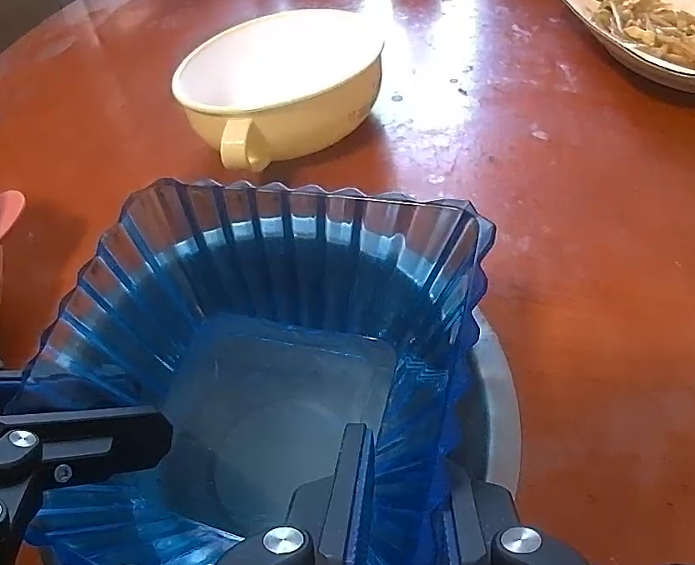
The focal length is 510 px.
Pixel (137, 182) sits 27.6 centimetres from the camera.
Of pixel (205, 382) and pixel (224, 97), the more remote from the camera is pixel (224, 97).
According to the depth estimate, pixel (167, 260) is 16.6 centimetres from the camera.
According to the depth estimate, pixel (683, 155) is 23.0 centimetres from the camera.
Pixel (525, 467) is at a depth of 15.2 centimetres.
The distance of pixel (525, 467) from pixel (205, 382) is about 10.9 centimetres.
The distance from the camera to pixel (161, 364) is 16.2 centimetres.
